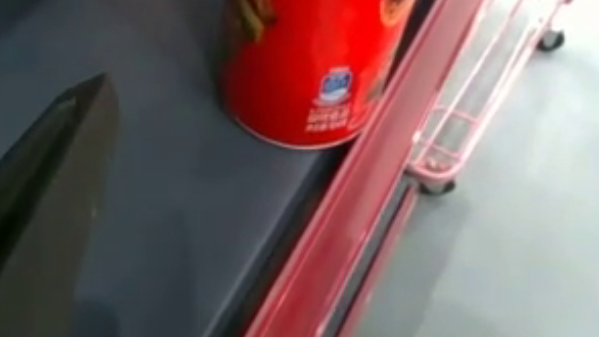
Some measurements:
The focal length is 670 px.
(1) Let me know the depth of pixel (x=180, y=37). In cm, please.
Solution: 29 cm.
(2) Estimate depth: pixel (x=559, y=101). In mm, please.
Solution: 1489 mm.
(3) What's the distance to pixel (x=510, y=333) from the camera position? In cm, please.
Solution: 122 cm.
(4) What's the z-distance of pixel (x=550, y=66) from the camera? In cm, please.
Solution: 153 cm.
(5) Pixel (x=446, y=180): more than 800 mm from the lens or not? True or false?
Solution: True.
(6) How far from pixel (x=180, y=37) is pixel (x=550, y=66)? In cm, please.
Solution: 141 cm.
